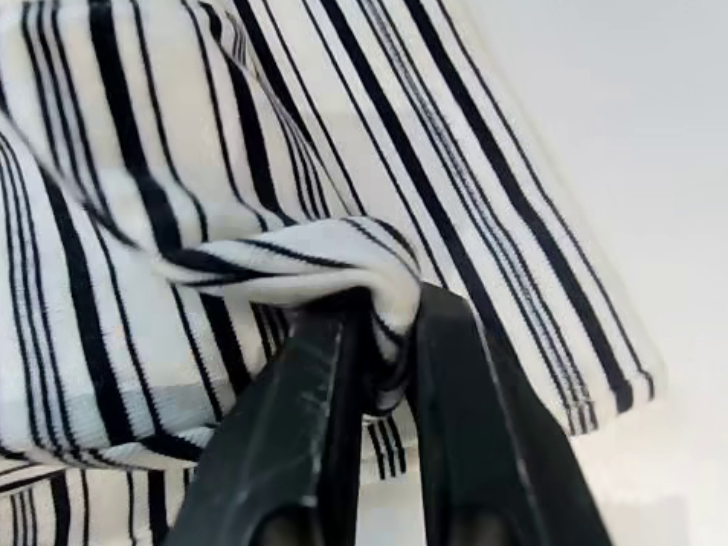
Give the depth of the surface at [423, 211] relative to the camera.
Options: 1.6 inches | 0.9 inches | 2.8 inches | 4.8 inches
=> 4.8 inches
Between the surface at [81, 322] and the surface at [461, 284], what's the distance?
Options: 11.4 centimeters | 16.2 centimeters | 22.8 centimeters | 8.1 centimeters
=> 8.1 centimeters
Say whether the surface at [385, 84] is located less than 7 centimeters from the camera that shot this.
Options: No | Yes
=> No
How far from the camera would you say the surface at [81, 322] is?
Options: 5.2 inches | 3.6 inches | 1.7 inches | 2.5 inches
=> 3.6 inches
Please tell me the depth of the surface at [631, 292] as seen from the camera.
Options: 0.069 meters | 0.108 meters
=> 0.108 meters
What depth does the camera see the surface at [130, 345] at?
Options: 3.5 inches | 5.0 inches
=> 3.5 inches
